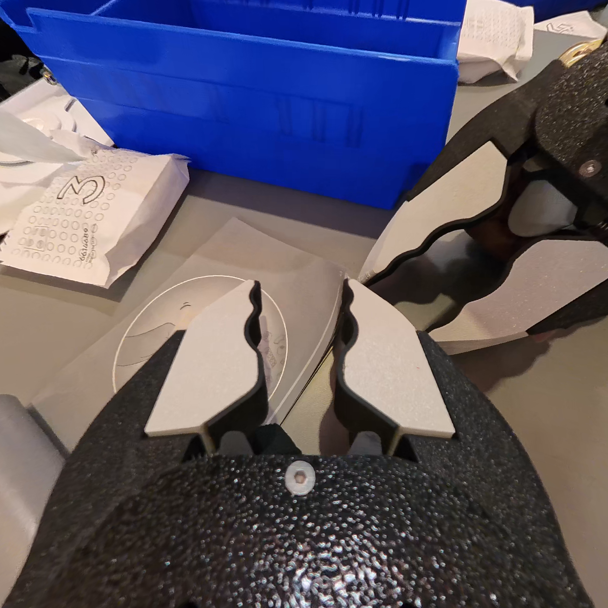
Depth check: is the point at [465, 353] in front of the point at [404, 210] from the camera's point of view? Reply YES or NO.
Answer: NO
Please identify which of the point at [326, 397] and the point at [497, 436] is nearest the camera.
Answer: point at [497, 436]
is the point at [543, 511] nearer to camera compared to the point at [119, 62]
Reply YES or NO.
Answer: YES
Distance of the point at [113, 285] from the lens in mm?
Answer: 188
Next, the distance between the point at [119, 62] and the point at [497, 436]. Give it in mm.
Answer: 266
